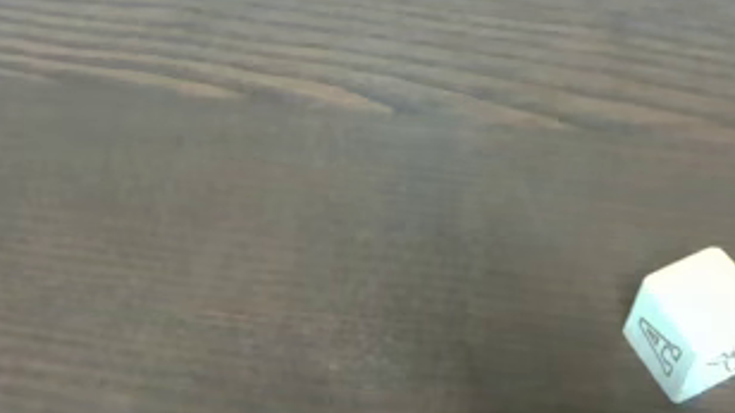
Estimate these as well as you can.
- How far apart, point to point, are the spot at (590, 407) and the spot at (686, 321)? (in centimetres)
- Approx. 4.0 cm.
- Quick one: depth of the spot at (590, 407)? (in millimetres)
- Approx. 226 mm.
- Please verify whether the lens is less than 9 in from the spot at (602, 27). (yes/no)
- No.
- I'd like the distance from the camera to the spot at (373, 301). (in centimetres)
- Approx. 25.4 cm.
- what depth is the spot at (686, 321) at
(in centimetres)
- Approx. 20.9 cm.
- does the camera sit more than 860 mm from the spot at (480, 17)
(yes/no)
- No.
